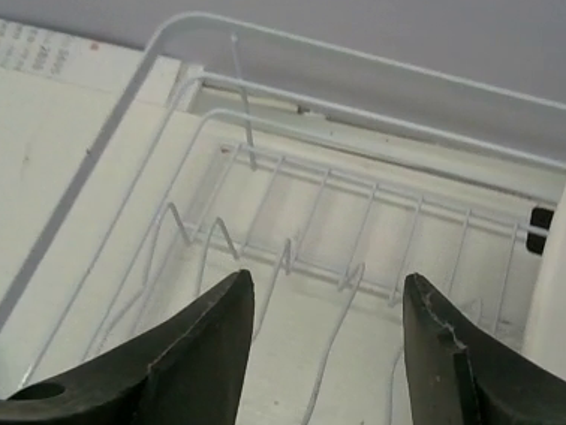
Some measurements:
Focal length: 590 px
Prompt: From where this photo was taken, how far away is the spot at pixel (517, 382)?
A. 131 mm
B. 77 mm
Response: B.

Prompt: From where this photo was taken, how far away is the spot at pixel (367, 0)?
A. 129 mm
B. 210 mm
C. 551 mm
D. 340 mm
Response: D.

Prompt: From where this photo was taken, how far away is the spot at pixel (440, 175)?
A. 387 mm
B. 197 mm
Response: A.

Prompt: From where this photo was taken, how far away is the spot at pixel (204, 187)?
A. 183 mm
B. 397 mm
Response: B.

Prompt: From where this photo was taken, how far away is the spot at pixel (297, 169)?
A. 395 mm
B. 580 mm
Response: A.

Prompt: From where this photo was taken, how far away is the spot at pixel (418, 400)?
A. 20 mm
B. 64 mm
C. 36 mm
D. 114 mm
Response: D.

